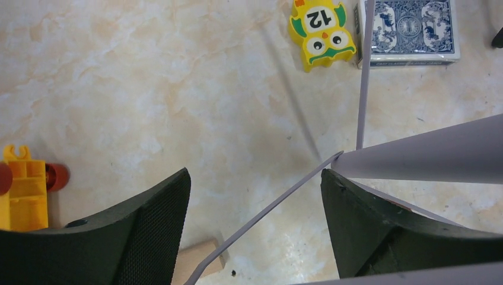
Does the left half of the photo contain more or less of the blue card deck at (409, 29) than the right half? less
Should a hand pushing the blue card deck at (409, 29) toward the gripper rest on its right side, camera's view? yes
